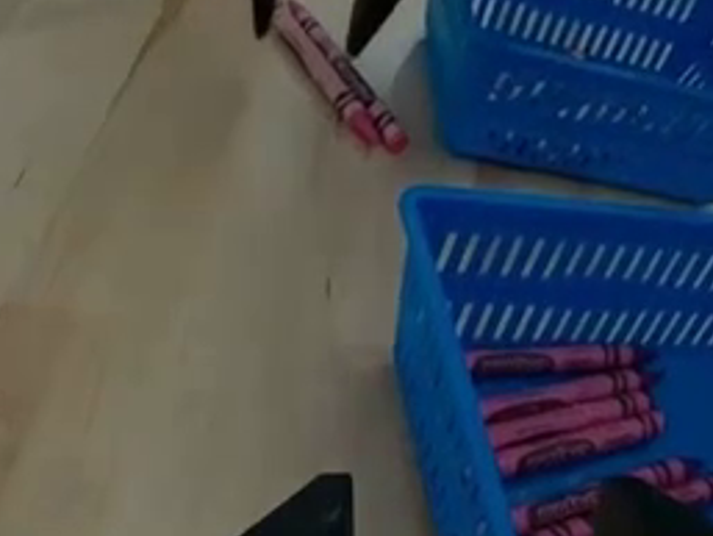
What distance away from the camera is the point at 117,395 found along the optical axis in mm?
242

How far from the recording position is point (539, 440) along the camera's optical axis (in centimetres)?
26.2

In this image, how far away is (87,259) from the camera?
0.27 m

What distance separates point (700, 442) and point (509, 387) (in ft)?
0.22

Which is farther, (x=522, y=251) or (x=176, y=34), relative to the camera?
(x=176, y=34)

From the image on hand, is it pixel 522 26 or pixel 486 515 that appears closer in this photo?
pixel 486 515

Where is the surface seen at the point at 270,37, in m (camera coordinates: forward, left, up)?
(0.381, 0.035, 0.093)

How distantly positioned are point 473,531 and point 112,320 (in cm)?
12.2

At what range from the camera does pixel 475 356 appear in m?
0.28

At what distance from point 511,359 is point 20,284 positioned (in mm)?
147

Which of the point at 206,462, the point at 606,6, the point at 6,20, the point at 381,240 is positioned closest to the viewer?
the point at 206,462

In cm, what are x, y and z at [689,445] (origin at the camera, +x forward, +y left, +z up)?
(28.2, -10.8, -5.8)

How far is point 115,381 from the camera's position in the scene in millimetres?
245

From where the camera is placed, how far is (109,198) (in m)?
0.29

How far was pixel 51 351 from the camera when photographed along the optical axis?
0.807ft

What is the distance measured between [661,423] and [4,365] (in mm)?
195

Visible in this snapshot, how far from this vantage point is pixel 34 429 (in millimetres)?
228

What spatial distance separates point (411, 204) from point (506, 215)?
30 mm

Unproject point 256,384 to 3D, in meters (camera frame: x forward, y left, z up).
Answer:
(0.257, 0.028, -0.034)

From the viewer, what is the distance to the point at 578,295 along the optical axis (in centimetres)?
28.0

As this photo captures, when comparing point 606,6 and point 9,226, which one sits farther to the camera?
point 606,6

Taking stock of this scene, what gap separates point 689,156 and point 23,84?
247mm

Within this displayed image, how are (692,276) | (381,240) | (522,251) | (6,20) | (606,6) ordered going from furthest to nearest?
(606,6) → (6,20) → (381,240) → (692,276) → (522,251)
